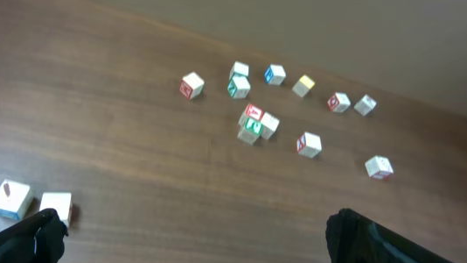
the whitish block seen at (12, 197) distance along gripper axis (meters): 0.171
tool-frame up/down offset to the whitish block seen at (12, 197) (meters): 0.138 down
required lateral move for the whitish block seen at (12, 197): left
